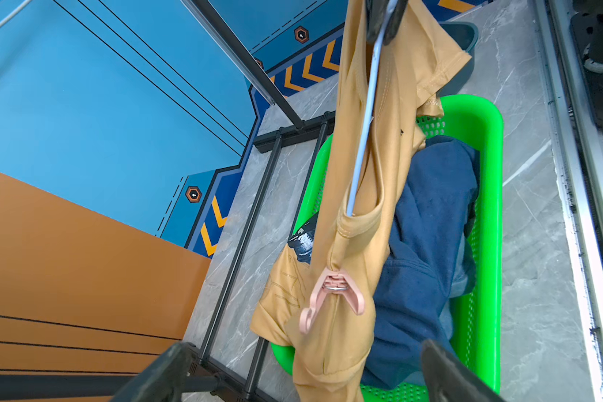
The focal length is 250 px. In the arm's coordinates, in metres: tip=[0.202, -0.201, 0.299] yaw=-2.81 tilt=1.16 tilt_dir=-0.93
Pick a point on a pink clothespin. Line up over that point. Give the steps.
Pink clothespin: pixel (335, 282)
Spot straight below the gripper: (449, 379)
Error right in the image ~ -0.018 m
Error up in the image ~ 0.049 m
Image right, in the arm's axes = (cos(yaw), sin(yaw)) = (cos(-2.81), sin(-2.81)) = (-0.946, -0.326)
Image up, in the arm's axes = (-sin(yaw), cos(yaw)) = (0.326, -0.946)
Move = error right * image right + error up * image up = -0.018 * (-0.946, -0.326) + 0.049 * (0.326, -0.946) = (0.033, -0.040) m
New position = tip + move = (0.202, -0.201) + (0.033, -0.040) = (0.235, -0.241) m
Length of the move = sqrt(0.033**2 + (-0.040)**2) = 0.052 m
Lined up already (within 0.02 m)? 0.052 >= 0.02, so no
